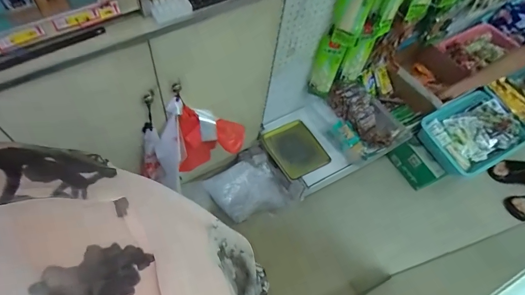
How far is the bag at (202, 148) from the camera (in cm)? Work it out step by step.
Endpoints: (183, 103), (183, 172)
Real span ≈ 24.1 cm
Span in the image = 172 - 103 = 69 px
Focal length ≈ 320 px
Distance from the camera = focal length * real span / span in the image = 320 * 24.1 / 69 = 111.8 cm
